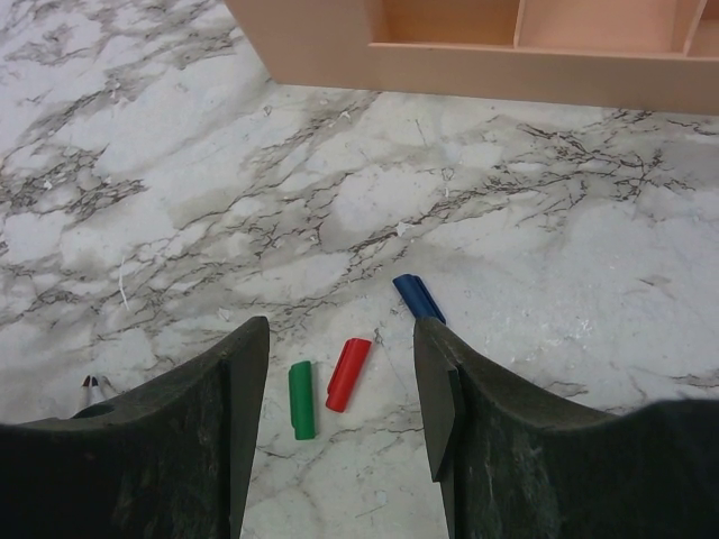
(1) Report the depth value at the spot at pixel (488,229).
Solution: I'd estimate 25.3 centimetres.
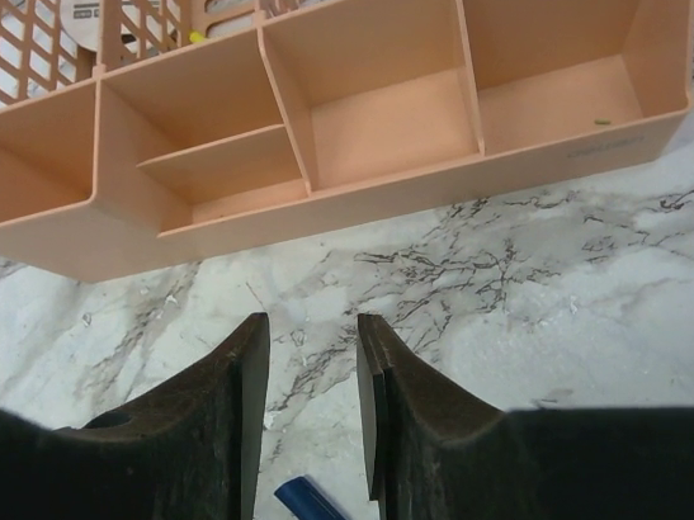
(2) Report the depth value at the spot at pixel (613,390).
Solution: I'd estimate 21.5 centimetres.
